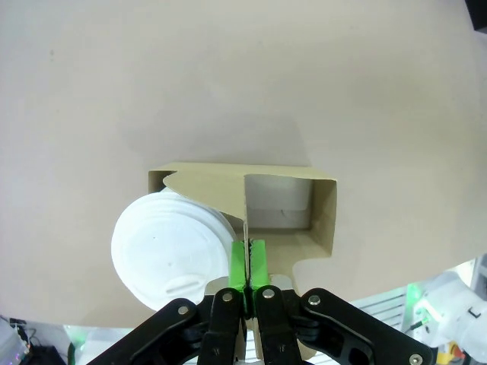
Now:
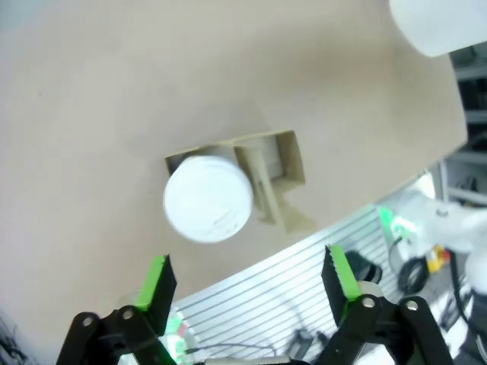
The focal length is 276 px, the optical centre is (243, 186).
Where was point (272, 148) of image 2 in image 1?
[303, 192]
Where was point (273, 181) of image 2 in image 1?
[291, 233]
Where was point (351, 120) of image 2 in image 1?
[412, 182]
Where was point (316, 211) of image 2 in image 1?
[335, 281]
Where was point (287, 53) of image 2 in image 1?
[355, 76]
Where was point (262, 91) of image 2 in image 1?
[312, 116]
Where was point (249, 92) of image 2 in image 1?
[294, 112]
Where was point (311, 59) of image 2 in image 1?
[383, 92]
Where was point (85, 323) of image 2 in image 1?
on the gripper
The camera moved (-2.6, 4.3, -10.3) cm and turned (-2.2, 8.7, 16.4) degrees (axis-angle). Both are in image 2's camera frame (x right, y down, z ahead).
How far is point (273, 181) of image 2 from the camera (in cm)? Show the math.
Same point in image 1: (291, 233)
Lens distortion: small
Without the rotation = (291, 233) rotated by (2.2, -8.7, -16.4) degrees = (259, 212)
Disparity in y = 212 − 181 = 31 px
Pixels from centre = 212 − 186 = 26 px
Depth = (focal length × move down − pixels from centre × move ahead) / disparity = (276 × 4.3 − 26 × (-10.3)) / 31 = (1186.8 − (-267.8)) / 31 = 1454.6 / 31 = 46.9 cm
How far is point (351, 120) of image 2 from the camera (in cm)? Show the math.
Same point in image 1: (412, 182)
Lens distortion: too large to triangulate
Depth by eye ≈ 49.1 cm
